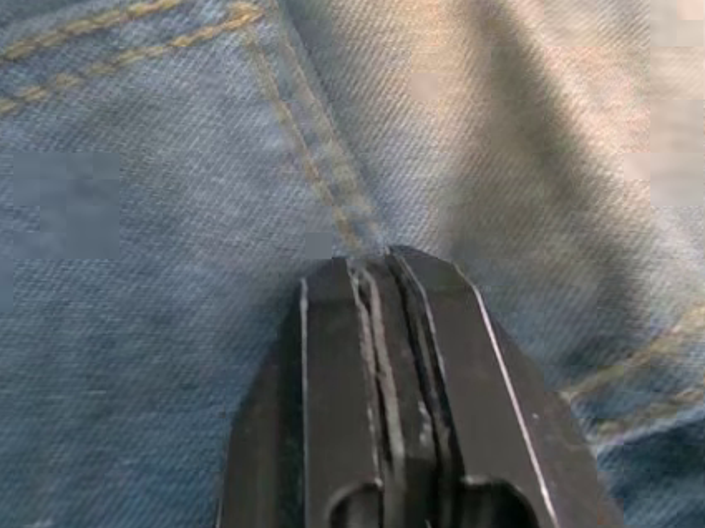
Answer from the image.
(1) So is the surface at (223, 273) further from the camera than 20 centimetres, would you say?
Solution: no
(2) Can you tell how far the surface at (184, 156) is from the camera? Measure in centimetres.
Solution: 9.3
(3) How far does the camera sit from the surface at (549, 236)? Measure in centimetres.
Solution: 9.9
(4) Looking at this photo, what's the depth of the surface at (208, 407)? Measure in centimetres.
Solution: 8.8
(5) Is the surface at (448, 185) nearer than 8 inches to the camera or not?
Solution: yes
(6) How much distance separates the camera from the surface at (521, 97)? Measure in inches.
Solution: 4.1
